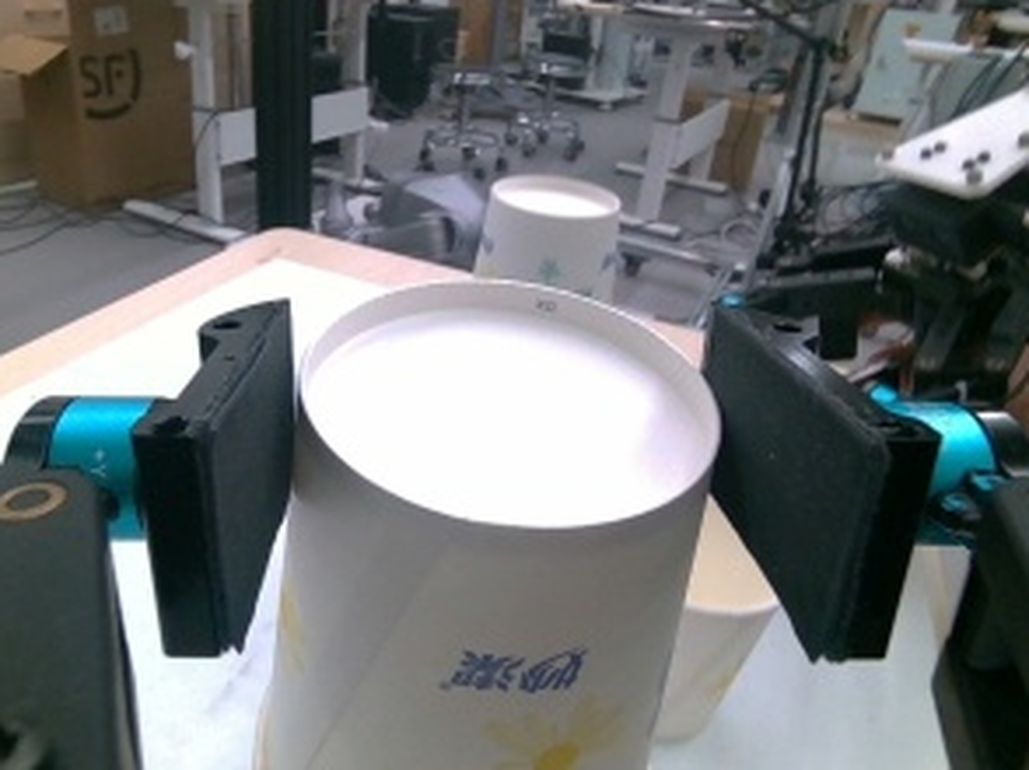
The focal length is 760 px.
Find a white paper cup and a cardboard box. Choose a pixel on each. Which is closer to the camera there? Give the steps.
White paper cup: at (551, 225), depth ~ 29.0 cm
Cardboard box: at (103, 78), depth ~ 230.7 cm
Compare the depths: 29.0 < 230.7
Closer: white paper cup
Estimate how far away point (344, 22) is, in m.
2.806
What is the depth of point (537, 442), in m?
0.080
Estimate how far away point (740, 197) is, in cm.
321.6
